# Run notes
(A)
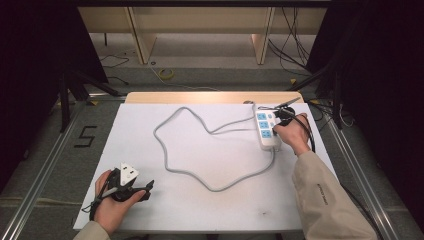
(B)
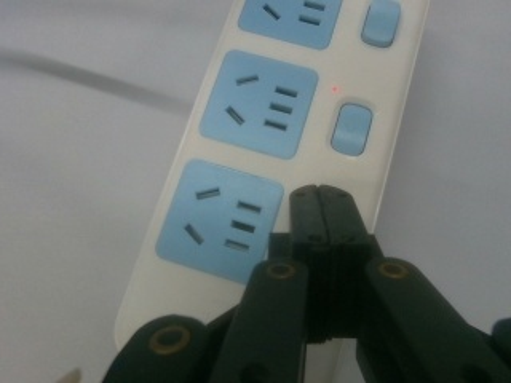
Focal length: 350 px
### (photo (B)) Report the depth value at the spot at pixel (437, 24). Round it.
Roughly 0.15 m

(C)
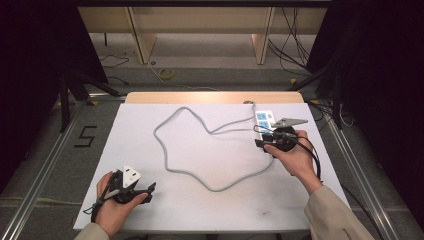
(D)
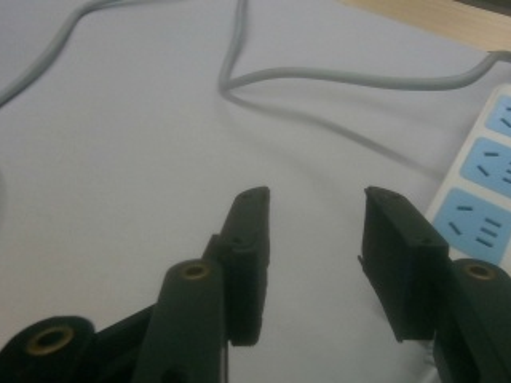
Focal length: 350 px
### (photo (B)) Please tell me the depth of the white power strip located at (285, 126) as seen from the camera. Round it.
Roughly 0.12 m

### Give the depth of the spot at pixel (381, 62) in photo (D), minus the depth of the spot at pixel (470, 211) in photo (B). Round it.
0.15 m

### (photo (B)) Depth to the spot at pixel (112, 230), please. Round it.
Roughly 0.15 m

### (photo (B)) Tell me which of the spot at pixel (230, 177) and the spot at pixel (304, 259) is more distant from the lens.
The spot at pixel (230, 177)

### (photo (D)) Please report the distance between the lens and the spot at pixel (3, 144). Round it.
Roughly 0.28 m

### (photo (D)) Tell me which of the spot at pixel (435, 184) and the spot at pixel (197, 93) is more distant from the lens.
The spot at pixel (197, 93)

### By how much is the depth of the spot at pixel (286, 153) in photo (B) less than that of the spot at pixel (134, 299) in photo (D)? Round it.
0.08 m

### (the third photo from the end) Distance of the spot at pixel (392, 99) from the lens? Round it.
Roughly 0.12 m

